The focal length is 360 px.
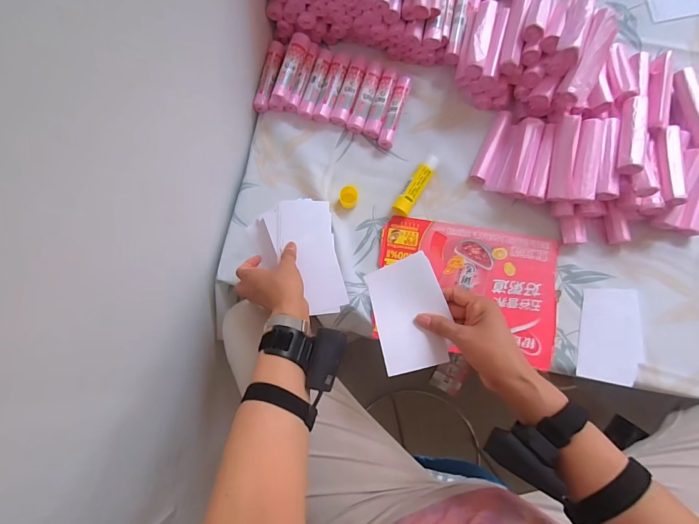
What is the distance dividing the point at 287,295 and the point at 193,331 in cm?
26.2

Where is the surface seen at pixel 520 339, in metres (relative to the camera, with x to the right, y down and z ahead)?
(0.261, 0.119, 0.556)

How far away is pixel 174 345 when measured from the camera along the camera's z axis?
1.930ft

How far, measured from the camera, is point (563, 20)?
535mm

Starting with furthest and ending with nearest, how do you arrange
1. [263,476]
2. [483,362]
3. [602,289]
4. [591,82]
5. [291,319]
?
[602,289], [591,82], [291,319], [483,362], [263,476]

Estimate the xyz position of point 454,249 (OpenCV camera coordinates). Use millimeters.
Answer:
(169, -20, 583)

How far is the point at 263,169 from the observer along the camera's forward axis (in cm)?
61.8

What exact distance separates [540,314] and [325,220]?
364mm

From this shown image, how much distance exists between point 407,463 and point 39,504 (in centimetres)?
44.2

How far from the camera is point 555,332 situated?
55.9 cm

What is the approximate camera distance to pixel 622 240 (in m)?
0.58

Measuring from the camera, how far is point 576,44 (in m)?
0.49

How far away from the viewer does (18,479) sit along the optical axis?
0.39 m

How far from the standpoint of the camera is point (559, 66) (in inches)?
20.66

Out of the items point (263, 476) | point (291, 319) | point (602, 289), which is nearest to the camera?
point (263, 476)

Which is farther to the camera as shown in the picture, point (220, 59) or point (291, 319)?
point (220, 59)

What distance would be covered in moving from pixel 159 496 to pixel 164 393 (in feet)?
0.59

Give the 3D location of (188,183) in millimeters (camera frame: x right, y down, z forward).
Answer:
(-251, -122, 565)

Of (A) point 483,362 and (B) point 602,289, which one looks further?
(B) point 602,289

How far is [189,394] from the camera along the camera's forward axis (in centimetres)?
64.3

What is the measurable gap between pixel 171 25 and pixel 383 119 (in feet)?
1.07

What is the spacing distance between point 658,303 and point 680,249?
9.4cm
